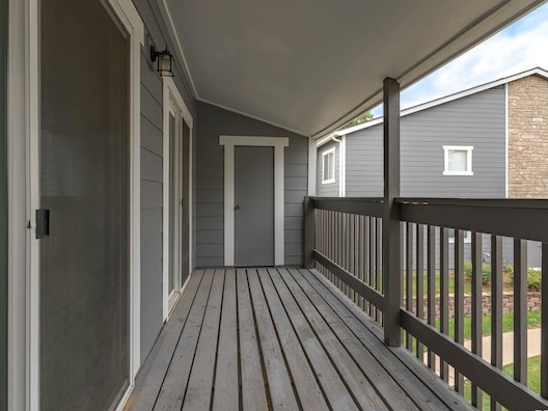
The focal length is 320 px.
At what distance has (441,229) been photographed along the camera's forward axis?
1932 mm

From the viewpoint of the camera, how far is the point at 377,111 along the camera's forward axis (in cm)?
1118

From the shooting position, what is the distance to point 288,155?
15.8 feet

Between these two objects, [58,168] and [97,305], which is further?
[97,305]

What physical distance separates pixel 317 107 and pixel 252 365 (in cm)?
273

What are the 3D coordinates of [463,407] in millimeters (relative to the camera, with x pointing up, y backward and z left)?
(-1003, -1606, -940)

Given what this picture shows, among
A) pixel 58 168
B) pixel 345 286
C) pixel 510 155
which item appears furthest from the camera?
pixel 345 286

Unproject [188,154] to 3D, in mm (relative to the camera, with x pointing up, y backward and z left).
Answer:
(639, -3936, 1067)

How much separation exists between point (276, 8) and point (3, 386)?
7.40ft

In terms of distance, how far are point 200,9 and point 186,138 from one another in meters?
1.74

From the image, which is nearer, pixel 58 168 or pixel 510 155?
pixel 58 168

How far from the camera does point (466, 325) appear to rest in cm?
317

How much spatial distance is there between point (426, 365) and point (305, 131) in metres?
3.46

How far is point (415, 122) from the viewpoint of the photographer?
574 centimetres

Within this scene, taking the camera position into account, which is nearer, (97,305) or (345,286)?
(97,305)

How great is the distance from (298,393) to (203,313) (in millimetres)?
1383

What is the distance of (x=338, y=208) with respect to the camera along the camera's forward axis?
3.71 meters

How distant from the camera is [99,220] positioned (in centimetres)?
129

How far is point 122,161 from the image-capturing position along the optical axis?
1.56 m

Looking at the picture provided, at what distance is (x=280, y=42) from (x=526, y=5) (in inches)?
60.0

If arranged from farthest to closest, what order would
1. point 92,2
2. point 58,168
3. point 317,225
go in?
point 317,225
point 92,2
point 58,168

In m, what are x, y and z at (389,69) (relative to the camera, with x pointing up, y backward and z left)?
(1.00, -2.34, -0.85)

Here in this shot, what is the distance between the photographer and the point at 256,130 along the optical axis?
15.5 ft
